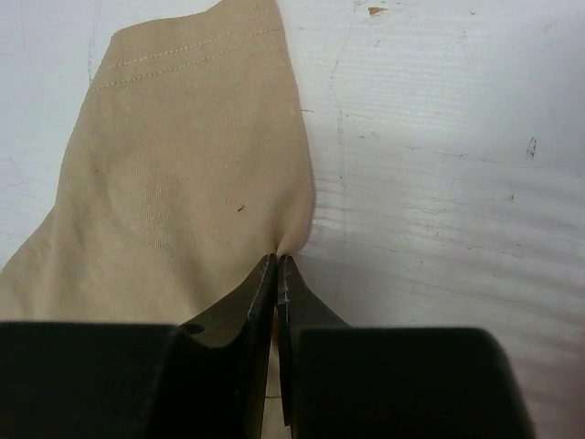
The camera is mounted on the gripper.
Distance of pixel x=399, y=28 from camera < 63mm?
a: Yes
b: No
b
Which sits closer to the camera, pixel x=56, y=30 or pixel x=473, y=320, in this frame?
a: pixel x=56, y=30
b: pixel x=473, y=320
b
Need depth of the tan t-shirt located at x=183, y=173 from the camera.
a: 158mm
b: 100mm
a
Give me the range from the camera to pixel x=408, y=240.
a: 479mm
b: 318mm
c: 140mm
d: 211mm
c
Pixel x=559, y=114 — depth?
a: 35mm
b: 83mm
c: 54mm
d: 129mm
d
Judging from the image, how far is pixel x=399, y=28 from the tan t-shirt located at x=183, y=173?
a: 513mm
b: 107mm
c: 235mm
b
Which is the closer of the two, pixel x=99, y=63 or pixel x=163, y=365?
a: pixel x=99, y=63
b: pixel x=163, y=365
b
